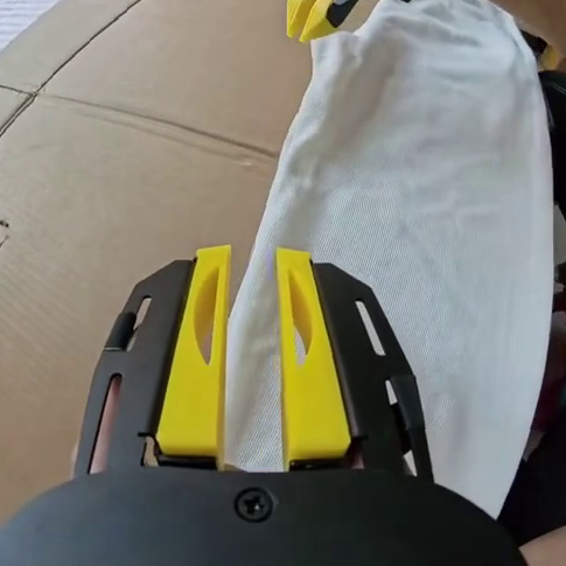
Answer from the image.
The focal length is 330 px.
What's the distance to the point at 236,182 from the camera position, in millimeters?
about 361 millimetres

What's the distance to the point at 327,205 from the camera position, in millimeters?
about 341 millimetres

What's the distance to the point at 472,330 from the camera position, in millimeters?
about 315 millimetres

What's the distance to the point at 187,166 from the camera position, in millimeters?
about 369 millimetres

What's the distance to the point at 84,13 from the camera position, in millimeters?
about 523 millimetres

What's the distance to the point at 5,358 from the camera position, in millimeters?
about 287 millimetres

